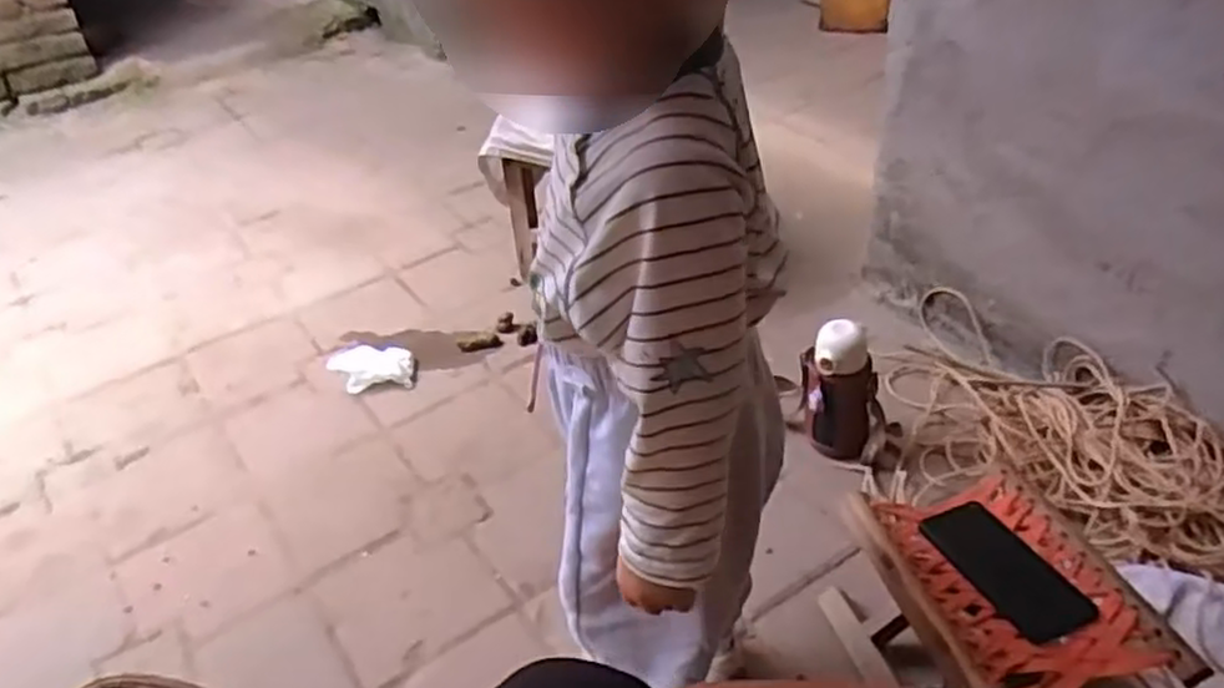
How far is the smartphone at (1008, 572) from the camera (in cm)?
90.0
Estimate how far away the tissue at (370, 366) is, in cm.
148.7
